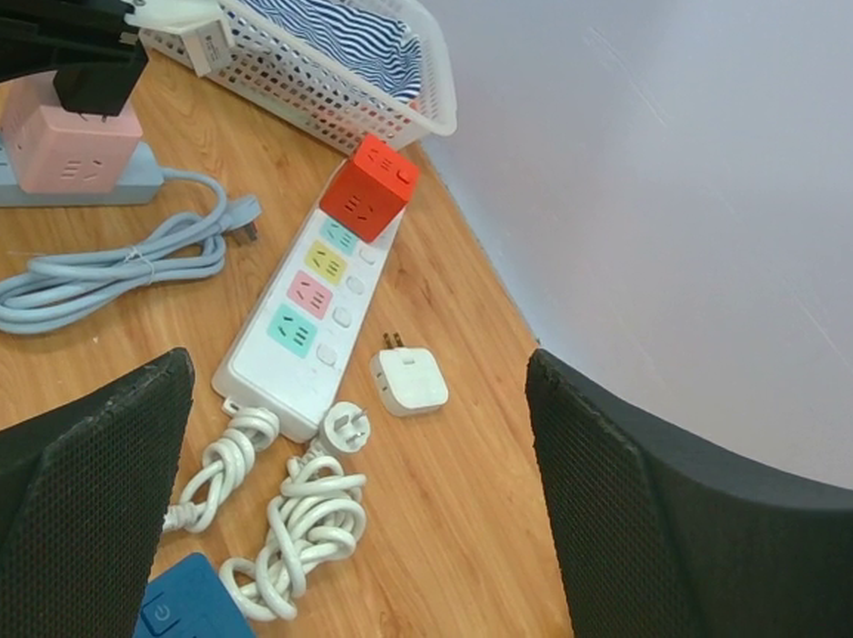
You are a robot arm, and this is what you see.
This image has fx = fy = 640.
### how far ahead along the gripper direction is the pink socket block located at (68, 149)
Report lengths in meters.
0.223 meters.

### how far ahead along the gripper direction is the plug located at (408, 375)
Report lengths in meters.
0.201 meters.

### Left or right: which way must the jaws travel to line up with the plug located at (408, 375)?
Right.

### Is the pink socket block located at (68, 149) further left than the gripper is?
Yes.

